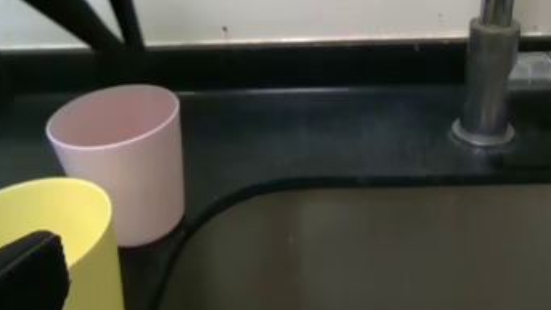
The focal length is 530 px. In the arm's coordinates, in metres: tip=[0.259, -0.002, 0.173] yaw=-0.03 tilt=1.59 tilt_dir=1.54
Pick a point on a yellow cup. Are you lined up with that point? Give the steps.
Yellow cup: at (93, 301)
Spot straight below the gripper: below the picture
Error right in the picture ~ -0.105 m
Error up in the picture ~ 0.084 m
Picture right, in the arm's axes = (cos(yaw), sin(yaw)) = (cos(-0.03), sin(-0.03)) = (1.000, -0.030)
Picture up, in the arm's axes = (-sin(yaw), cos(yaw)) = (0.030, 1.000)
Move = error right * picture right + error up * picture up = -0.105 * (1.000, -0.030) + 0.084 * (0.030, 1.000) = (-0.102, 0.087) m
New position = tip + move = (0.259, -0.002) + (-0.102, 0.087) = (0.157, 0.085) m
Length of the move = sqrt((-0.102)**2 + 0.087**2) = 0.134 m
Lined up (within 0.02 m)? 0.134 >= 0.02, so no
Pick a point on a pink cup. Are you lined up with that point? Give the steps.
Pink cup: at (122, 172)
Spot straight below the gripper: below the picture
Error right in the picture ~ -0.120 m
Error up in the picture ~ 0.166 m
Picture right, in the arm's axes = (cos(yaw), sin(yaw)) = (cos(-0.03), sin(-0.03)) = (1.000, -0.030)
Picture up, in the arm's axes = (-sin(yaw), cos(yaw)) = (0.030, 1.000)
Move = error right * picture right + error up * picture up = -0.120 * (1.000, -0.030) + 0.166 * (0.030, 1.000) = (-0.115, 0.170) m
New position = tip + move = (0.259, -0.002) + (-0.115, 0.170) = (0.144, 0.168) m
Length of the move = sqrt((-0.115)**2 + 0.170**2) = 0.205 m
Lined up (within 0.02 m)? 0.205 >= 0.02, so no
